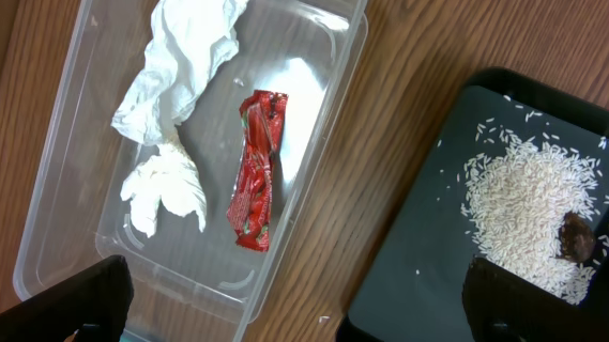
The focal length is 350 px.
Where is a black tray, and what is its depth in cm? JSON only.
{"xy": [407, 306], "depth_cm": 32.0}
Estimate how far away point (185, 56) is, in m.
0.297
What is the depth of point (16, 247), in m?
0.396
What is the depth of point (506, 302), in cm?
7.6
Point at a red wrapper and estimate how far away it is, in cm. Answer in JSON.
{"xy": [261, 110], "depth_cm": 30.5}
